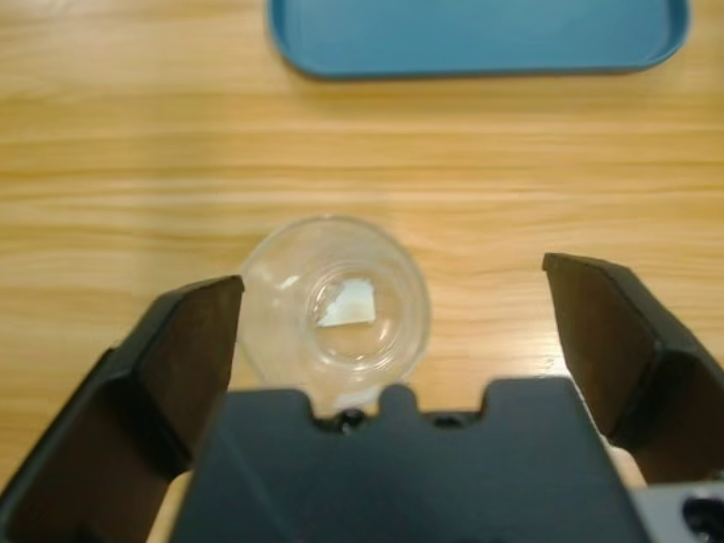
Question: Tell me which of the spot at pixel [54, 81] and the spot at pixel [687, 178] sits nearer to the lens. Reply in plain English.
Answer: Pretty sure it's the spot at pixel [687, 178].

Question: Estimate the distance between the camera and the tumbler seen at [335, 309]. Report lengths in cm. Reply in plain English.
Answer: It's roughly 22.4 cm from the lens.

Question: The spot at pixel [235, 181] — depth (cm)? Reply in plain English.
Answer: Roughly 24.0 cm.

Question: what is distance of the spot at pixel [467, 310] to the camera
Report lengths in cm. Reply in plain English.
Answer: Depth: 21.7 cm.

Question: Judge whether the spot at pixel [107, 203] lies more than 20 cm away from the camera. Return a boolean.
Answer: true

